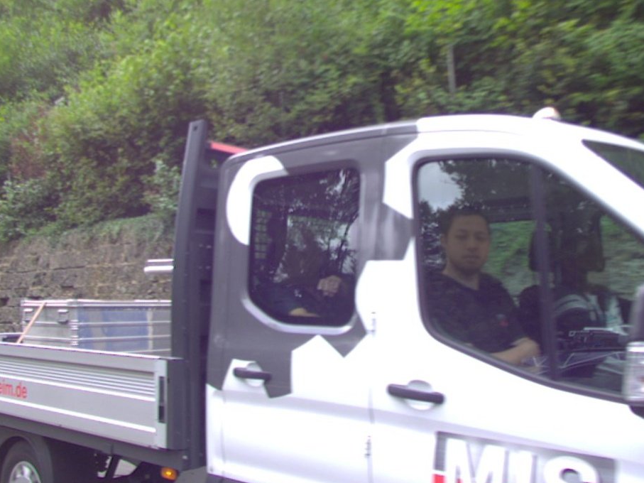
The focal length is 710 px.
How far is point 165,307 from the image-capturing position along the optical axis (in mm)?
3397

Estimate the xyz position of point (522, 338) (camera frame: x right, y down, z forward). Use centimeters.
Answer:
(74, 35, 258)

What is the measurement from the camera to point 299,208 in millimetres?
2967

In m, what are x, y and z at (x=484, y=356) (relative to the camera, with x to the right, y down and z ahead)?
(0.56, 0.38, 2.40)

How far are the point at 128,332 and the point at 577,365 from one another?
2.12 metres

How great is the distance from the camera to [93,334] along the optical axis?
3.75m

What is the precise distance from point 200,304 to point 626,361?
194cm

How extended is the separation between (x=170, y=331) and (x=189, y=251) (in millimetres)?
400

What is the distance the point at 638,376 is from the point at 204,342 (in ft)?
5.89

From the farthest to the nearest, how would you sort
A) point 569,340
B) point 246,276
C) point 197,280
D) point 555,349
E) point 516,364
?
point 197,280 > point 246,276 > point 569,340 > point 555,349 > point 516,364

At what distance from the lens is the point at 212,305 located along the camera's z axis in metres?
3.46

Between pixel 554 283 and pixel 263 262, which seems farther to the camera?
pixel 554 283

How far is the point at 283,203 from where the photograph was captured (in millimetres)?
3035

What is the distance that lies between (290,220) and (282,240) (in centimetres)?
10

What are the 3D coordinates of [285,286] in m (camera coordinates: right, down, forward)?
(-0.14, 0.18, 2.87)

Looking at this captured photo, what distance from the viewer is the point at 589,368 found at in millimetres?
2358

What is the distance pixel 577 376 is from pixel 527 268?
5.75ft

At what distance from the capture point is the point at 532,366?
2290 millimetres

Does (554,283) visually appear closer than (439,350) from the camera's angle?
No

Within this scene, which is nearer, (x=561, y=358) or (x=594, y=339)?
(x=561, y=358)

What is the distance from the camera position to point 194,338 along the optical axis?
3165mm

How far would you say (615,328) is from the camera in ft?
11.8

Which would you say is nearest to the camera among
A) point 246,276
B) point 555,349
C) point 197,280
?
point 555,349
